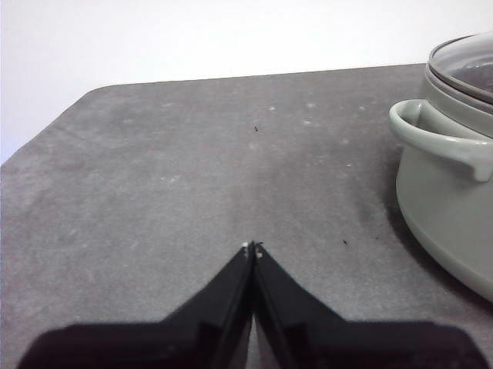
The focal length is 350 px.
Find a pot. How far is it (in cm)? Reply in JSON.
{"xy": [444, 184], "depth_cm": 22.2}
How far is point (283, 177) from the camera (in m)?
0.40
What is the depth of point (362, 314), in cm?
24.1
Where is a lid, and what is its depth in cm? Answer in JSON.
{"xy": [461, 61], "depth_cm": 29.0}
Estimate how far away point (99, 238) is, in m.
0.33
